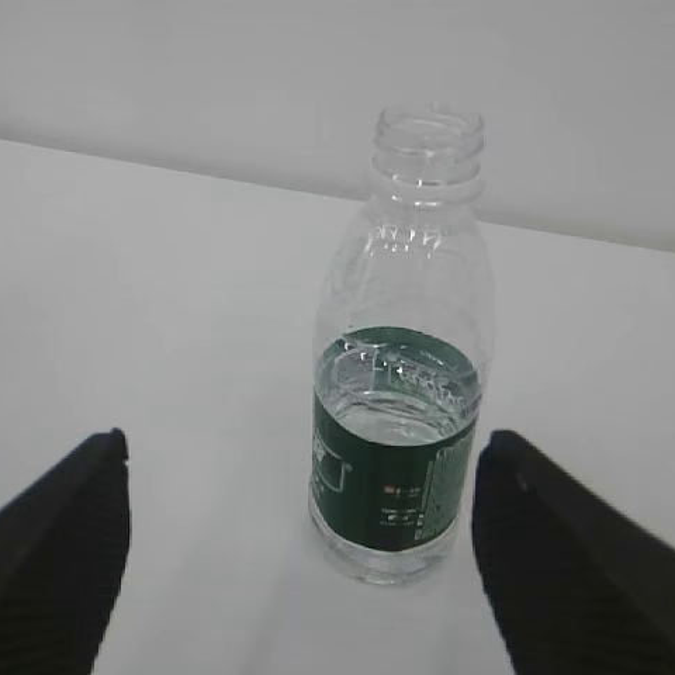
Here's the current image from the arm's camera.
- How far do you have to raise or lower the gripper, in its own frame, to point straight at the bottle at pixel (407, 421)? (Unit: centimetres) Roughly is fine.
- Down by 5 cm
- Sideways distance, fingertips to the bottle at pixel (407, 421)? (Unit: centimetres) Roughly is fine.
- Right by 4 cm
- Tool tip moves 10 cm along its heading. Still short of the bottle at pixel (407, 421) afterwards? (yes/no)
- No
